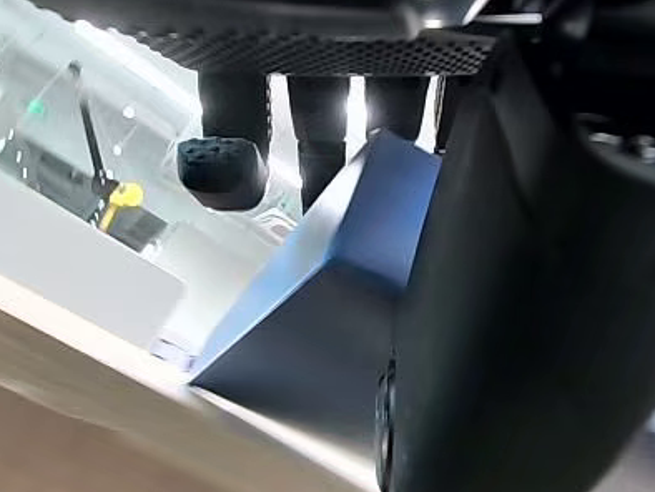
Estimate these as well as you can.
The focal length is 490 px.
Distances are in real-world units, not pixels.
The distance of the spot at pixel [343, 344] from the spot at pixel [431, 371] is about 49 millimetres.
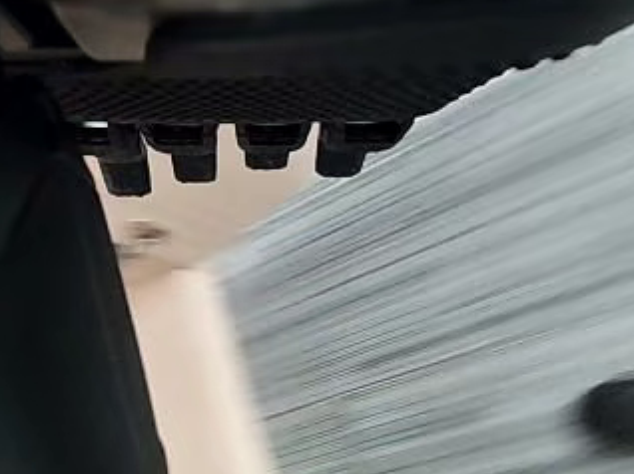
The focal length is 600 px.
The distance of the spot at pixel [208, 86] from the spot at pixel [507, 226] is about 598 millimetres.
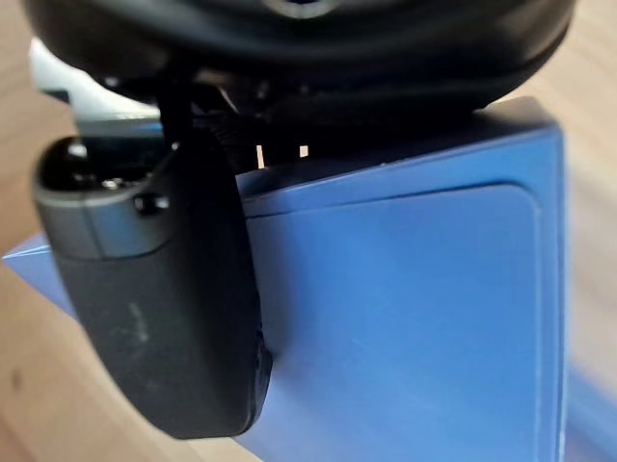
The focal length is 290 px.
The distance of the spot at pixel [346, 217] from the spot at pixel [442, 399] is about 68 millimetres.
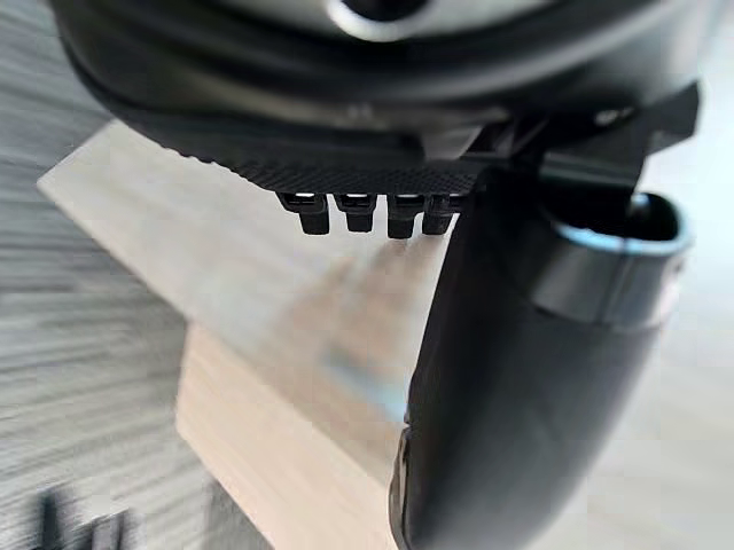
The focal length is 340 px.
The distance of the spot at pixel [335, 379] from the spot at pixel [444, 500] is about 134 millimetres.
